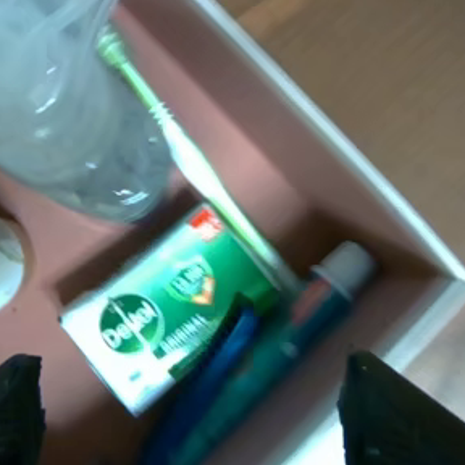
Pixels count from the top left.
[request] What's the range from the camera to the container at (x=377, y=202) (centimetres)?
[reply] Maybe 19.1 cm.
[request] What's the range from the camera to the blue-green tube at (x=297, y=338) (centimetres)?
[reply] Maybe 23.5 cm.
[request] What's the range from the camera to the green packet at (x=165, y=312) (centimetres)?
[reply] Maybe 23.5 cm.
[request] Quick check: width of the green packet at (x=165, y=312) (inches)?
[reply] Around 2.0 in, I'd say.
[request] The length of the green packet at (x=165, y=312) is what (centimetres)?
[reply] Probably 8.8 cm.
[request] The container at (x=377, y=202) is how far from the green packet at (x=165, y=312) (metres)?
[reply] About 0.103 m.
